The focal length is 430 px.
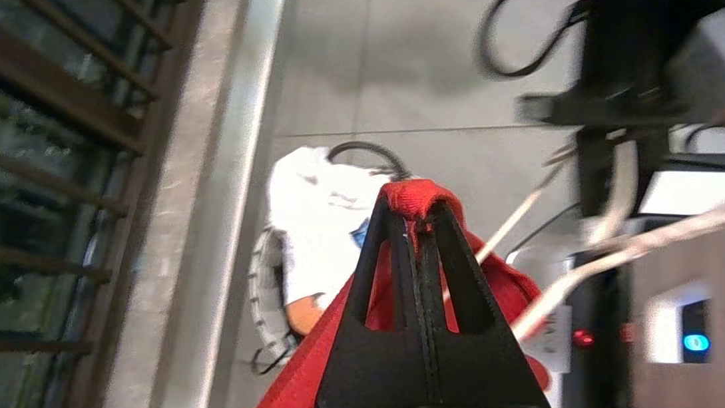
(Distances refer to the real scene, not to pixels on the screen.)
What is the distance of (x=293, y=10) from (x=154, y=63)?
1.823ft

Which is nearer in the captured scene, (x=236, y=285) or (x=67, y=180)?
(x=67, y=180)

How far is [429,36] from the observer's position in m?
1.23

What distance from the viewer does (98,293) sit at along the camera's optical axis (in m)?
0.81

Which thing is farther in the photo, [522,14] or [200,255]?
[522,14]

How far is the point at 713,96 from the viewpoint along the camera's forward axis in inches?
6.69

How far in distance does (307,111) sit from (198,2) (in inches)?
14.93

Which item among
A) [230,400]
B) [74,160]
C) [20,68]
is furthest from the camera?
[230,400]

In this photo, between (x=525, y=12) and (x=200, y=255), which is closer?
(x=200, y=255)

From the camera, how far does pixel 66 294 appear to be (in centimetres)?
79.3

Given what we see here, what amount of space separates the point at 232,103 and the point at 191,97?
0.11 meters

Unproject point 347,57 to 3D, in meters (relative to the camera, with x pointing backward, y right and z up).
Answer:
(-1.283, -0.042, 0.428)

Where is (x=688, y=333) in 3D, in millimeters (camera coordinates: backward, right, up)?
(-430, 337, -134)

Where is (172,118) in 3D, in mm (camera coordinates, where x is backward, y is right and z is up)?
(-958, -415, 185)

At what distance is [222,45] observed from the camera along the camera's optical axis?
101.9cm

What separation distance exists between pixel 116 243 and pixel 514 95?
3.181 feet

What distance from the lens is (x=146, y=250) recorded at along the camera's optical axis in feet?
2.89

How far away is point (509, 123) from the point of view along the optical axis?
42.42 inches

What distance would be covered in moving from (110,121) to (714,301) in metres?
0.93

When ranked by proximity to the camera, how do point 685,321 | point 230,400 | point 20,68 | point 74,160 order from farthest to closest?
point 230,400, point 74,160, point 20,68, point 685,321

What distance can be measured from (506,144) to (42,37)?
956 mm

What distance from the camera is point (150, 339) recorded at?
0.81 meters

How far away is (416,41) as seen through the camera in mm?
1236
